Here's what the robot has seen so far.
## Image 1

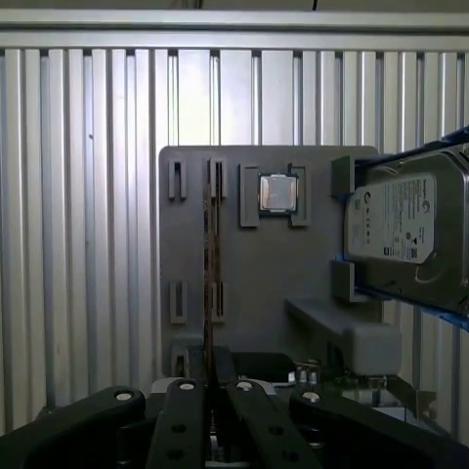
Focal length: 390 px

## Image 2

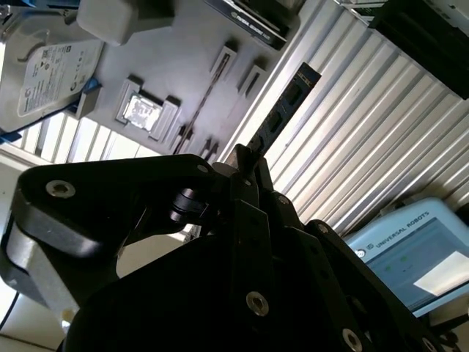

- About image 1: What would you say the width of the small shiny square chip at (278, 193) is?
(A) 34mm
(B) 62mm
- (A) 34mm
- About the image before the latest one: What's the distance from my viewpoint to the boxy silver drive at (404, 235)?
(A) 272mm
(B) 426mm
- (A) 272mm
